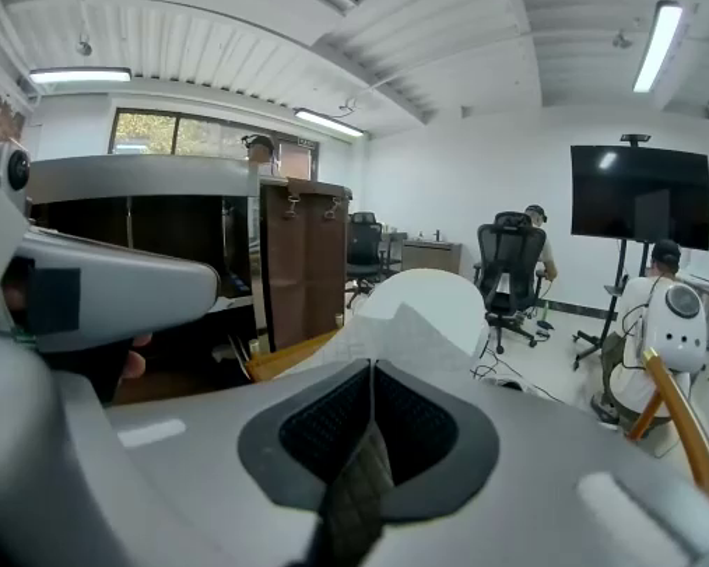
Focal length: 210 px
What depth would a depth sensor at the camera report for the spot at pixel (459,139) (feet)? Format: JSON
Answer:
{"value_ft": 8.1}
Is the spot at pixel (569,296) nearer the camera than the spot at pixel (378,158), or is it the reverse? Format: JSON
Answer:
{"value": "spot at pixel (569,296)"}
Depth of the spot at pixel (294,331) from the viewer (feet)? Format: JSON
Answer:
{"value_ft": 2.1}
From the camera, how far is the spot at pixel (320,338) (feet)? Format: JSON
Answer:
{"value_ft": 1.8}
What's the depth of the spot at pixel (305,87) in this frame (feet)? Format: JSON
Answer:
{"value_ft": 7.1}
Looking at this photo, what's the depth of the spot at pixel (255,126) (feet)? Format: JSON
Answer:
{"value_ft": 9.1}
